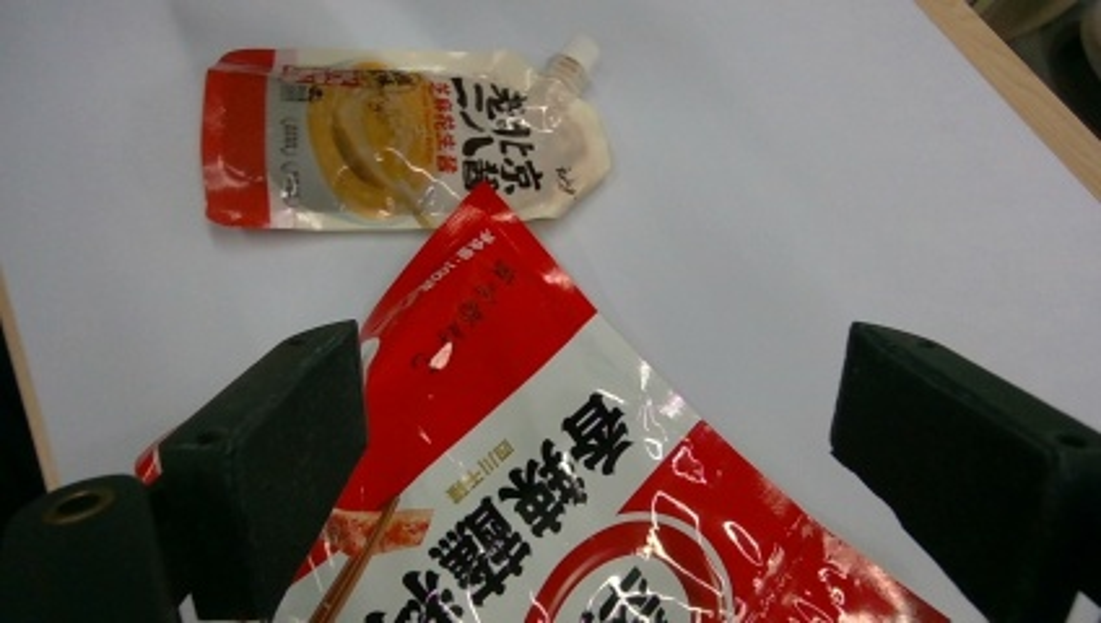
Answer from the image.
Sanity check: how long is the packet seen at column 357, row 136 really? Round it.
6 inches
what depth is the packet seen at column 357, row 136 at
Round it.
9 inches
